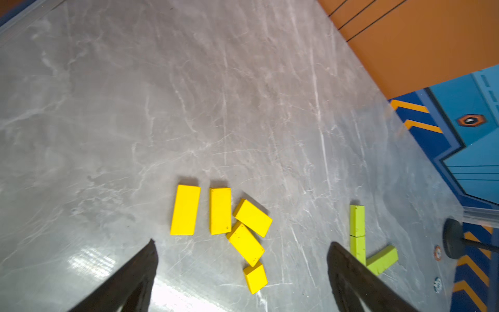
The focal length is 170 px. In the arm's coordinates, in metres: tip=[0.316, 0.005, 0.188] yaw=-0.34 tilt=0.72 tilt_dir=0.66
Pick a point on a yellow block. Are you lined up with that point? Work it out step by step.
Yellow block: at (188, 193)
Going straight down, the gripper lands at: (194, 206)
Gap right in the image ≈ -0.008 m
Gap up in the image ≈ 0.017 m
Image right, in the arm's axes = (cos(yaw), sin(yaw)) = (cos(-0.34), sin(-0.34)) = (0.943, -0.333)
Image up, in the arm's axes = (-sin(yaw), cos(yaw)) = (0.333, 0.943)
Move = gap right × image right + gap up × image up = -0.008 × (0.943, -0.333) + 0.017 × (0.333, 0.943) = (-0.002, 0.019) m
Goal = tip + move = (0.316, 0.005) + (-0.002, 0.019) = (0.314, 0.024) m
Distance to move = √((-0.002)² + 0.019²) = 0.019 m
Lined up (within 0.02 m)? 0.019 < 0.02, so yes
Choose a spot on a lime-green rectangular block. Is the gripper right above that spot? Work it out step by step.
Lime-green rectangular block: at (357, 210)
Going straight down, the gripper lands at: (194, 206)
Gap right in the image ≈ 0.343 m
Gap up in the image ≈ -0.032 m
Image right, in the arm's axes = (cos(yaw), sin(yaw)) = (cos(-0.34), sin(-0.34)) = (0.943, -0.333)
Image up, in the arm's axes = (-sin(yaw), cos(yaw)) = (0.333, 0.943)
Move = gap right × image right + gap up × image up = 0.343 × (0.943, -0.333) + (-0.032) × (0.333, 0.943) = (0.313, -0.144) m
Goal = tip + move = (0.316, 0.005) + (0.313, -0.144) = (0.629, -0.139) m
Distance to move = √(0.313² + (-0.144)²) = 0.345 m
Lined up (within 0.02 m)? 0.345 ≥ 0.02, so no
